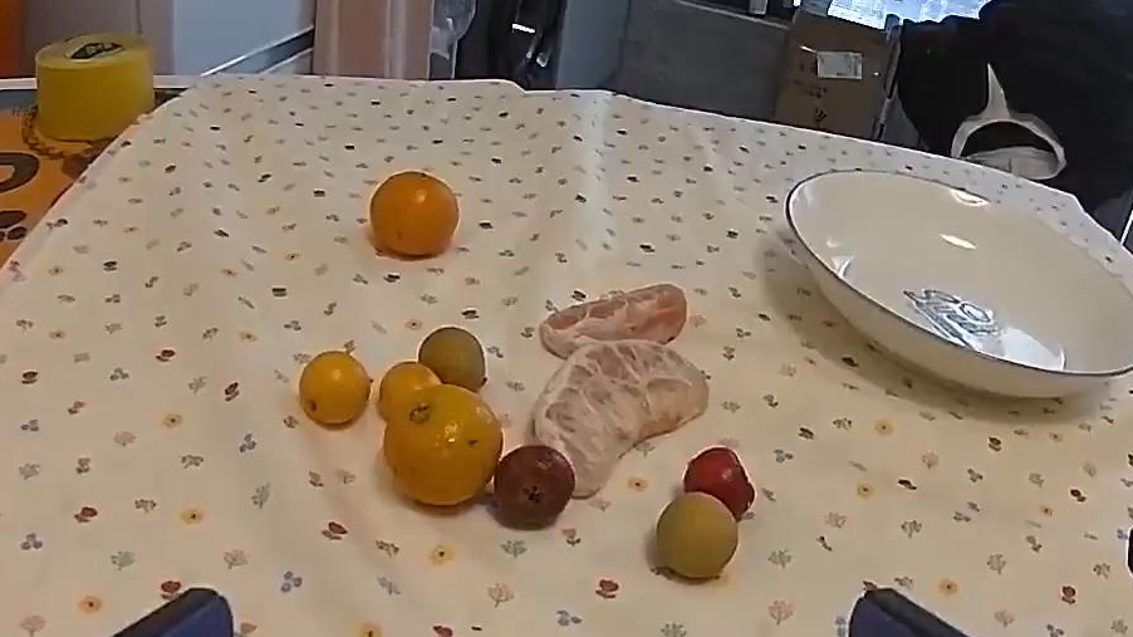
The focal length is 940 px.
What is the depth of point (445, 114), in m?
0.61
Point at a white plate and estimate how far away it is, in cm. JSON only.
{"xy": [964, 287], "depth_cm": 48.4}
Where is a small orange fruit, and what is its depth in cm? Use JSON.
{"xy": [336, 388], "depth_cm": 32.3}
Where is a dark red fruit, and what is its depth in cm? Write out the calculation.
Location: (530, 485)
Edges: (533, 444), (533, 528)
Size in pixels = 528 - 444 = 84 px
Actual size: about 2.7 cm
Depth = focal length * actual size / size in pixels = 940 * 2.7 / 84 = 30.2 cm
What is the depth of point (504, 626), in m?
0.27
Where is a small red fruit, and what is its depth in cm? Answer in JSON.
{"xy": [719, 474], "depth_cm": 30.8}
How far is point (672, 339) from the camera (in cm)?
40.9
